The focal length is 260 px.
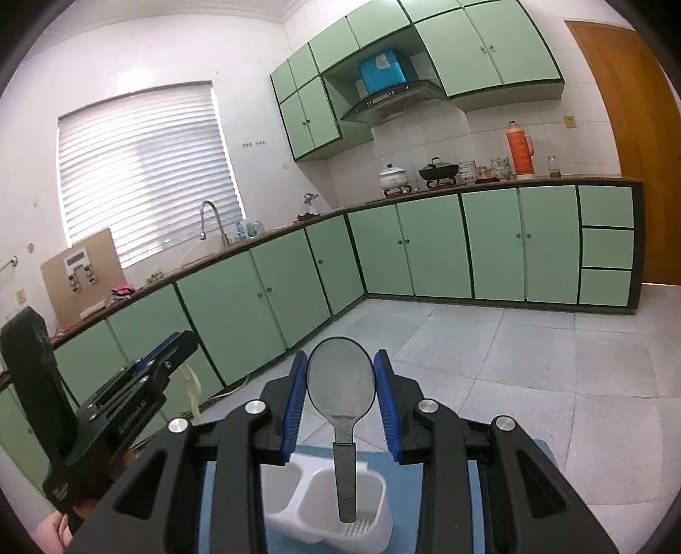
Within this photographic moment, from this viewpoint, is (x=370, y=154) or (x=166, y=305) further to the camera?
(x=370, y=154)

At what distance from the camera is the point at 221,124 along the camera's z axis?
1731mm

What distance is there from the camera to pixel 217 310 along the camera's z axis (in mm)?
1340

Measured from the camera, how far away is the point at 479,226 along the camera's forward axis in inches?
53.34

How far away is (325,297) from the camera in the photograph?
191.5 centimetres

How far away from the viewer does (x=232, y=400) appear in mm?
1339

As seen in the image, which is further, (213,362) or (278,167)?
(278,167)

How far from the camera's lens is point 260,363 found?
154.2 cm

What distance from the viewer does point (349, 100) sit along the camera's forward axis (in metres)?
1.869

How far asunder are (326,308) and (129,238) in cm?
156.0

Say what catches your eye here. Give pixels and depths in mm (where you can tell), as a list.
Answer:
- blue mat (545, 449)
- clear spoon (341, 386)
- grey tiled floor (553, 362): 877 mm
- two-part white holder (370, 518)

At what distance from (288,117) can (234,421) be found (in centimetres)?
267.4

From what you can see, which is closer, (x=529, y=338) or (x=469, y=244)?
(x=529, y=338)

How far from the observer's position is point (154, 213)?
1.462 m

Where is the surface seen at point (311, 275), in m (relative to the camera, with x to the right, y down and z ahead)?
(-0.198, -0.106, 1.815)

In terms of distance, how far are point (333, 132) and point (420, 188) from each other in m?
0.873

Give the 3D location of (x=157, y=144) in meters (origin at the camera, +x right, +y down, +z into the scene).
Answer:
(-1.386, -1.109, 1.379)

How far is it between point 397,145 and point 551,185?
1.420 m
